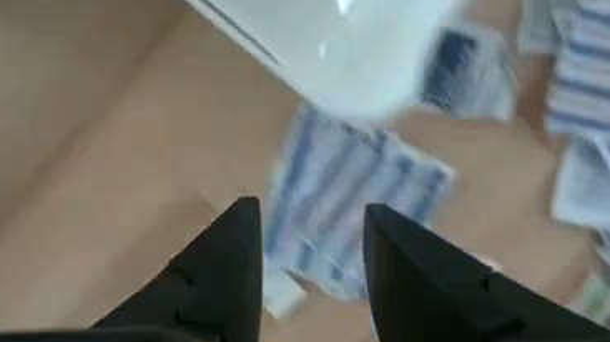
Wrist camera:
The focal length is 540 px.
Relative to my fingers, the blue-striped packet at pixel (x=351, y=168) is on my right.
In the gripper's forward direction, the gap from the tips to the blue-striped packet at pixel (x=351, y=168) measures 15.6 cm.
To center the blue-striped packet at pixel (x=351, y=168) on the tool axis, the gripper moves 3.1 cm right and 5.7 cm down.
